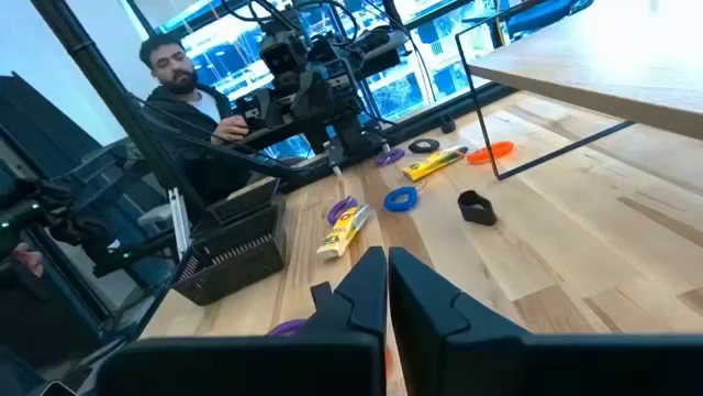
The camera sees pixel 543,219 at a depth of 34.6 centimeters.
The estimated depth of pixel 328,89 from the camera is 51.1 centimeters.
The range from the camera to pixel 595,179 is 36.2 centimeters.
